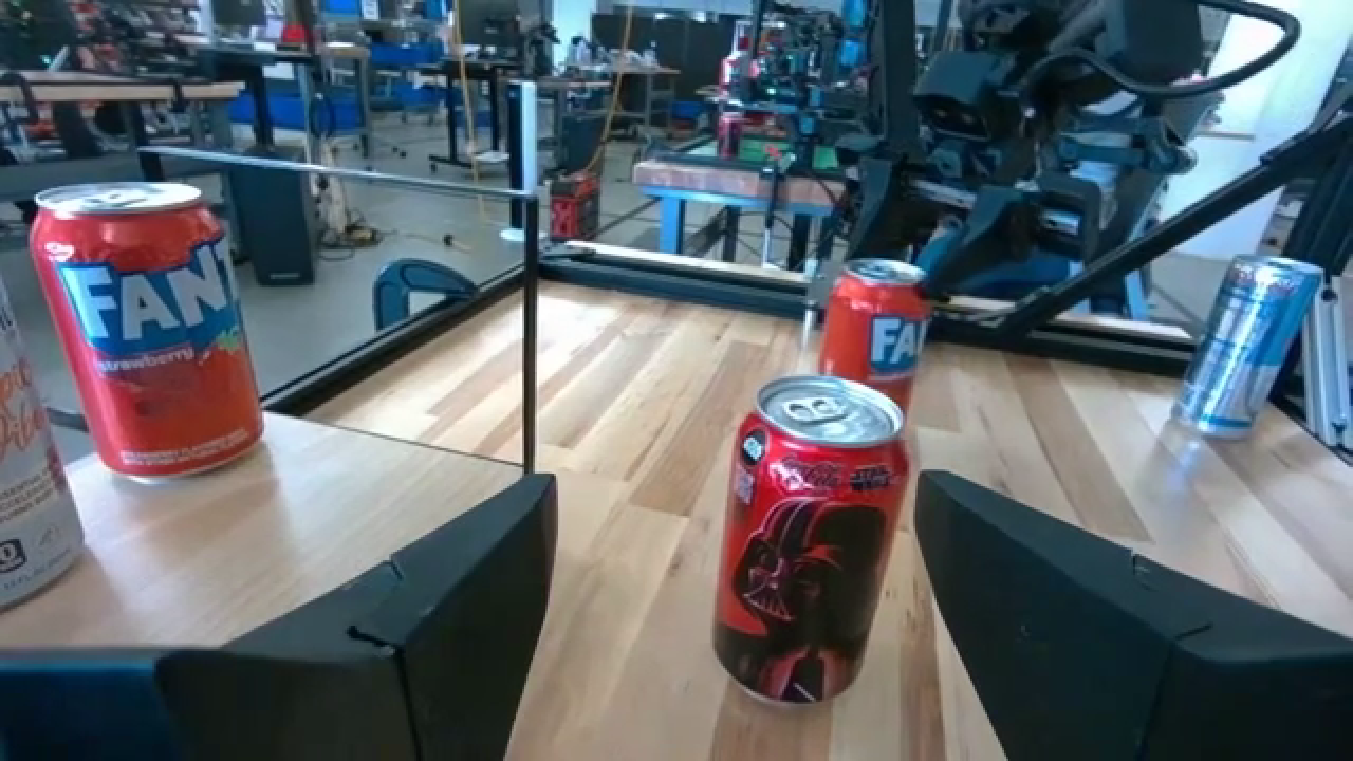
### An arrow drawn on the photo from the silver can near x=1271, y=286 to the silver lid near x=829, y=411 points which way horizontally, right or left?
left

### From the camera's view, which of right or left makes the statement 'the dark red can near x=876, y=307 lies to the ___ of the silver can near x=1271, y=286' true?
left

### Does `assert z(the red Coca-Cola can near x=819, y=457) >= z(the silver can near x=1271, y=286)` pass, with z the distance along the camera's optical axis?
no

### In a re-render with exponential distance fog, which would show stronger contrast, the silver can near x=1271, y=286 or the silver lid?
the silver lid

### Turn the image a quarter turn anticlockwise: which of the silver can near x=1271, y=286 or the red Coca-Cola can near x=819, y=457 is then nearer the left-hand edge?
the silver can

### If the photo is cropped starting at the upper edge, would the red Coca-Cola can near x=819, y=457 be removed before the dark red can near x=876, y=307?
no

